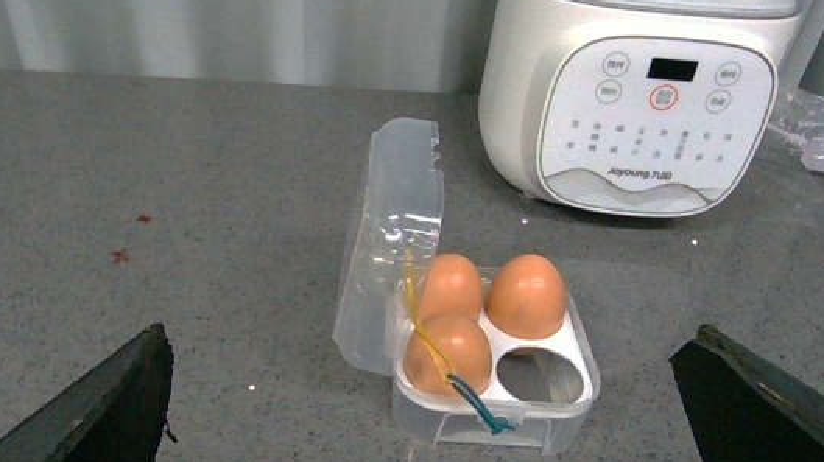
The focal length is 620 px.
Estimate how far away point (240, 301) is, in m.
0.39
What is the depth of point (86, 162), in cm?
54.0
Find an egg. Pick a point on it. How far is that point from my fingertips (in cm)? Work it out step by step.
Where the fingertips would meet: at (423, 348), depth ≈ 10.2 cm
Egg: at (527, 302), depth ≈ 31.5 cm
Forward = object depth - fingertip depth = 31.5 - 10.2 = 21.3 cm
Right of the fingertips ≈ 7.1 cm
Down from the fingertips ≈ 2.2 cm
Distance = √(forward² + right² + down²) = √(21.3² + 7.1² + 2.2²) = 22.6 cm
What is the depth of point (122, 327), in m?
0.36
